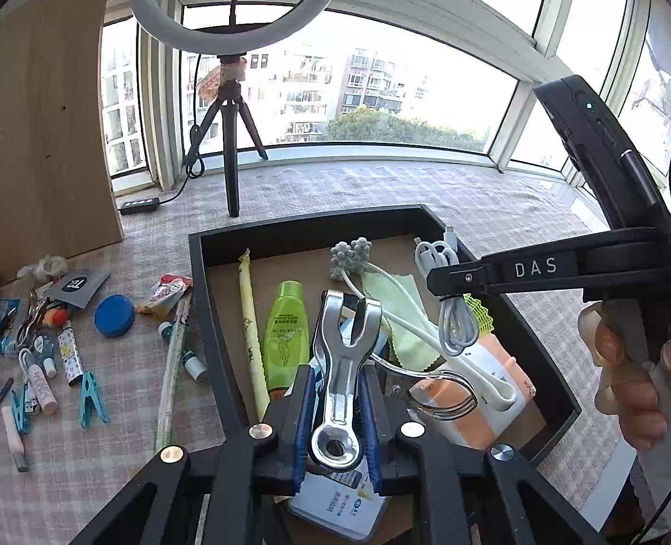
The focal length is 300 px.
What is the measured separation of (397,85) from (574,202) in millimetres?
895

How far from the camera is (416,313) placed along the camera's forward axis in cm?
27.9

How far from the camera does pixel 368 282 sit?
0.321m

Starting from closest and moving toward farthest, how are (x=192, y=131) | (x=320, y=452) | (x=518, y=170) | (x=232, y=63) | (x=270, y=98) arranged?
(x=320, y=452)
(x=232, y=63)
(x=192, y=131)
(x=270, y=98)
(x=518, y=170)

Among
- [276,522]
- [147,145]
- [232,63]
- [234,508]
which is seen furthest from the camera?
[147,145]

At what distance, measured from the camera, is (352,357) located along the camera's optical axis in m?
0.107

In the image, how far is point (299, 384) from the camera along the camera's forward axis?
3.90 inches

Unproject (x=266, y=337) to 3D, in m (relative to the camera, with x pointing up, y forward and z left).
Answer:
(-0.058, 0.255, 0.062)

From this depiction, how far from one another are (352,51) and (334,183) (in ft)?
0.903

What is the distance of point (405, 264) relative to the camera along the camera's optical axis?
14.95 inches

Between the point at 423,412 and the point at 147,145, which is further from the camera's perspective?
the point at 147,145

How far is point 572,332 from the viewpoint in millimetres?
354

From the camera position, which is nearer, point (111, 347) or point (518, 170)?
point (111, 347)

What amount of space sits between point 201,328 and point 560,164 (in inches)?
60.04

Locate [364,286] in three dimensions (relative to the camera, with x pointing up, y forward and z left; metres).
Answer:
(-0.016, 0.319, -0.031)

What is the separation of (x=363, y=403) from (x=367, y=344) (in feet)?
0.084

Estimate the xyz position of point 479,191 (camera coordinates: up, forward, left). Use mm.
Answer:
(196, 618, -337)

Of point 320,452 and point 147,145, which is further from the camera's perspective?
point 147,145

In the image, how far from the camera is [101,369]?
0.210 meters

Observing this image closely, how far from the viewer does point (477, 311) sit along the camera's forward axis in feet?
0.897

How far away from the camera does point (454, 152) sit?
72.5cm

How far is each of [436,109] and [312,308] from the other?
23.46 inches

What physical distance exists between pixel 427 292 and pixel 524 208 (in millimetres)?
499
